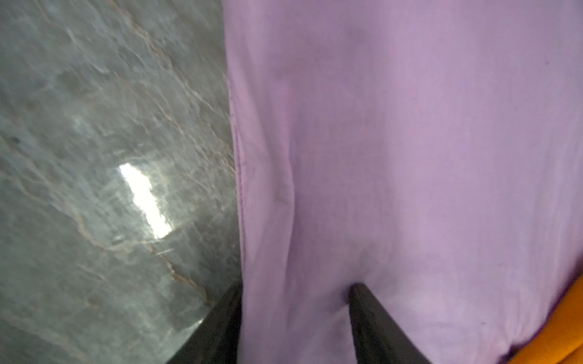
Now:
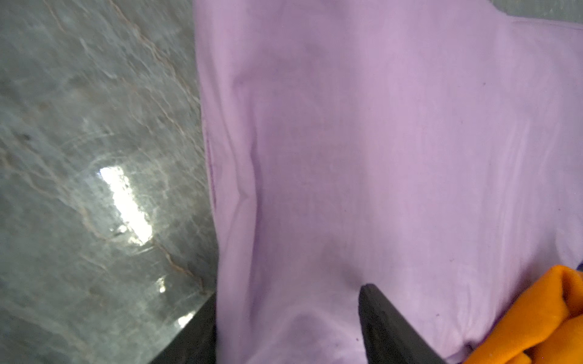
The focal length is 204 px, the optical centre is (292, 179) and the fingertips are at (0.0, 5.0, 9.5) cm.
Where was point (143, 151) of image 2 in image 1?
[140, 152]
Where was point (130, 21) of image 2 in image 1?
[121, 7]
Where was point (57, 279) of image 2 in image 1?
[55, 289]
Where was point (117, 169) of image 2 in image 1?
[112, 172]
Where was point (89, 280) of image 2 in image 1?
[88, 290]
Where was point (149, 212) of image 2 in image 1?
[148, 218]
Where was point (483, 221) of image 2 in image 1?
[536, 220]
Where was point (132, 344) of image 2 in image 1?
[134, 356]
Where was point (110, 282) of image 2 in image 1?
[109, 292]
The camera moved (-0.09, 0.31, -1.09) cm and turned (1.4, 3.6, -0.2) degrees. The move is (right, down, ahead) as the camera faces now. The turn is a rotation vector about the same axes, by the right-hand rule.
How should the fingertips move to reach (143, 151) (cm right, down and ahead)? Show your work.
Same point in image 1: (140, 152)
Lens distortion: small
With the camera's turn undone = (140, 152) rotated by (-1.4, -3.6, 0.2) degrees = (120, 155)
Disparity in x = 120 - 143 = -23 px
Pixels from centre = 120 - 292 = -172 px
Depth = (focal length * move right - pixels from centre * move ahead) / disparity = (204 * (-0.09) - (-172) * (-1.09)) / (-23) = (-18.36 - 187.48) / (-23) = -205.84 / (-23) = 8.9 cm
Right of the camera = (x - centre x) * depth / focal length = (143 - 292) * 8.9 / 204 = -6.5 cm
Down from the camera = (y - centre y) * depth / focal length = (151 - 179) * 8.9 / 204 = -1.2 cm
From the fingertips = (right, down, depth) - fingertips = (-6.5, -1.2, 8.9) - (0.0, 5.0, 9.5) = (-6.5, -6.2, -0.6) cm
Would the fingertips close on that exact spot? no
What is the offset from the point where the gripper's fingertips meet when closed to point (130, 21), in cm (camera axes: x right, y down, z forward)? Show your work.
Same point in image 1: (121, 7)
Lens distortion: small
With the camera's turn undone = (121, 7) rotated by (-1.4, -3.6, 0.2) degrees = (103, 5)
Disparity in x = 103 - 130 = -27 px
Pixels from centre = 103 - 292 = -189 px
Depth = (focal length * move right - pixels from centre * move ahead) / disparity = (204 * (-0.09) - (-189) * (-1.09)) / (-27) = (-18.36 - 206.01) / (-27) = -224.37 / (-27) = 8.3 cm
Right of the camera ~ -6.6 cm
Down from the camera ~ -6.1 cm
From the fingertips = (right, down, depth) - fingertips = (-6.6, -6.1, 8.3) - (0.0, 5.0, 9.5) = (-6.6, -11.1, -1.2) cm
Would the fingertips close on that exact spot? no
